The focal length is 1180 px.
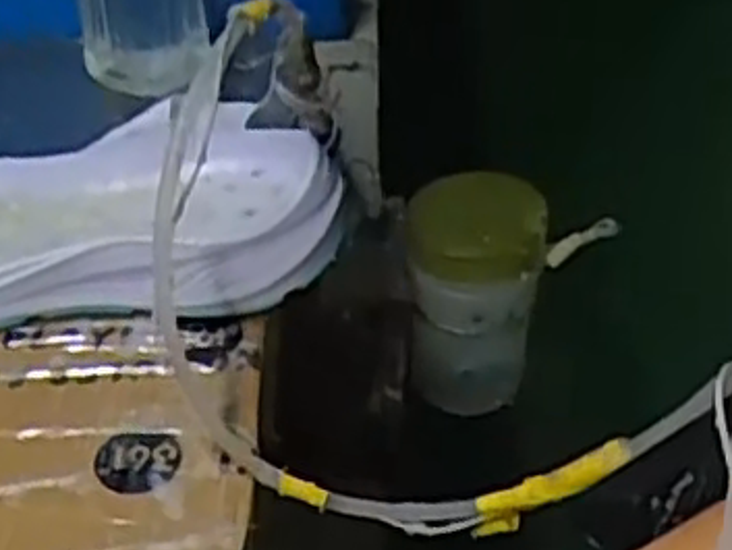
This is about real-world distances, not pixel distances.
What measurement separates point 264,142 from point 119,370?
123mm

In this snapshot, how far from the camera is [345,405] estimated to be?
2.276ft

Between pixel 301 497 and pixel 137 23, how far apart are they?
30.5 centimetres

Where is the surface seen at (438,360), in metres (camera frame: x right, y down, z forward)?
(0.041, 0.049, 0.678)

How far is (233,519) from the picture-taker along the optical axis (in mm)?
437

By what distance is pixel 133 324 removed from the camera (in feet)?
1.690

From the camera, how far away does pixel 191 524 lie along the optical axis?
435mm

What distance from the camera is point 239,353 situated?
500 millimetres

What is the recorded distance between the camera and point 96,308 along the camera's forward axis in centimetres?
51.0

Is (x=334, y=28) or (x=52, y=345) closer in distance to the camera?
(x=52, y=345)

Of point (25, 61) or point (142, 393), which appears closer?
point (142, 393)

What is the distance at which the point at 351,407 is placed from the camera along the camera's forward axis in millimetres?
693

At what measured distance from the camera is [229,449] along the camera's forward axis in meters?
0.451

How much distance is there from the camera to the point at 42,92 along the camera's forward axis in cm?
67.5

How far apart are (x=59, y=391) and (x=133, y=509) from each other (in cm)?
7.5

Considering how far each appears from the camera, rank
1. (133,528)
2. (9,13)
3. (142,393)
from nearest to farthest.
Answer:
(133,528) → (142,393) → (9,13)

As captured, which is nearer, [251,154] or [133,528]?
[133,528]

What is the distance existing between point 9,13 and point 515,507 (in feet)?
1.358

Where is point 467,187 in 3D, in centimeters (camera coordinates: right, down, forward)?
(5.4, -4.6, 64.0)

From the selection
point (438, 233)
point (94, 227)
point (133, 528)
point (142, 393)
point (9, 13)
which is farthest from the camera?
point (9, 13)

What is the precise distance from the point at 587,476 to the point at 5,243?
27.7 centimetres

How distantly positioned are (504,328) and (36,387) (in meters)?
0.274

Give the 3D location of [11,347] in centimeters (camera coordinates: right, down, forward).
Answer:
(-15.3, 3.1, 50.2)
